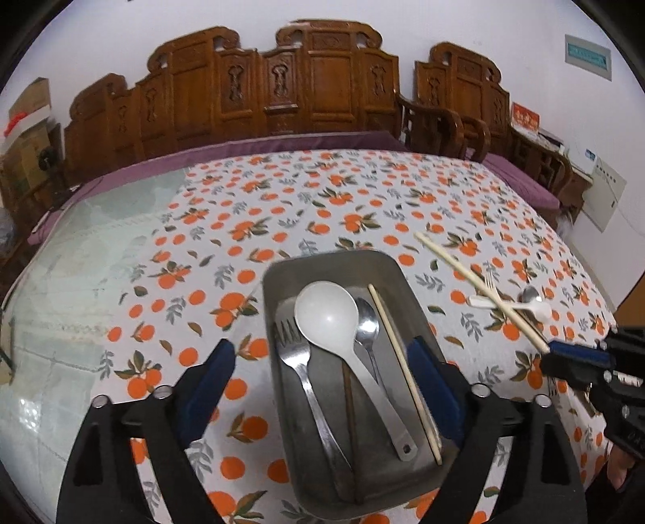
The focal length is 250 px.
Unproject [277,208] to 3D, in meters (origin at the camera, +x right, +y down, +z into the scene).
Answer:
(-0.070, -0.104, 0.379)

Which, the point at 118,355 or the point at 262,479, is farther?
the point at 118,355

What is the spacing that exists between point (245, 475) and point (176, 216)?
401 mm

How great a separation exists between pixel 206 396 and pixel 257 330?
0.155 meters

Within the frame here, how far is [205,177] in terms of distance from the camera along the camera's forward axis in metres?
0.478

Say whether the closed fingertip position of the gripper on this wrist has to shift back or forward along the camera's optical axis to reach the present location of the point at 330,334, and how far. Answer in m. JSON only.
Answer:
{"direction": "forward", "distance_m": 0.079}

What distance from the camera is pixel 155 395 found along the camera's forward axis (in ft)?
0.210

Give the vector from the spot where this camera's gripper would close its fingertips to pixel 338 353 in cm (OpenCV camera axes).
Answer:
(1.4, 3.2, 7.1)

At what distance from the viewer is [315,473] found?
0.142 meters

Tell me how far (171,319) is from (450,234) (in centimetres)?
39.8

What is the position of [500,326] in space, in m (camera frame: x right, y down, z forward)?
(0.208, 0.061, 0.231)

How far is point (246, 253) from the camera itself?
307 millimetres

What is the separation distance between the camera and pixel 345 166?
50.0 centimetres

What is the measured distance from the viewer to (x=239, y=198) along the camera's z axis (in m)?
0.405

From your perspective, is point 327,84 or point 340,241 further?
point 327,84

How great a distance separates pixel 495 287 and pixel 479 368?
129mm

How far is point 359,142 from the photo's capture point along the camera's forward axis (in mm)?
956

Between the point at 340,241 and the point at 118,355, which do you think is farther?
the point at 340,241

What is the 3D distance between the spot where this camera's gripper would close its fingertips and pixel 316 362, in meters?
0.089

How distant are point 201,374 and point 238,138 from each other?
1.240m

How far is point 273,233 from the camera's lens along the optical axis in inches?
13.17

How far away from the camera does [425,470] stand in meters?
0.139

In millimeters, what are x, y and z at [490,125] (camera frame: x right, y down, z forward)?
(1031, -907, 1046)

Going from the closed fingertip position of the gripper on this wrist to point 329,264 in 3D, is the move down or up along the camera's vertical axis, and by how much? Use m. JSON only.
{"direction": "up", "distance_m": 0.044}

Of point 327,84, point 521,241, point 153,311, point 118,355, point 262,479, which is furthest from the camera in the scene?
point 327,84

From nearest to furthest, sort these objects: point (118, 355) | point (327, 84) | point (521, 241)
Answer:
1. point (118, 355)
2. point (521, 241)
3. point (327, 84)

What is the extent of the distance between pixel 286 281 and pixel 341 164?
0.376 metres
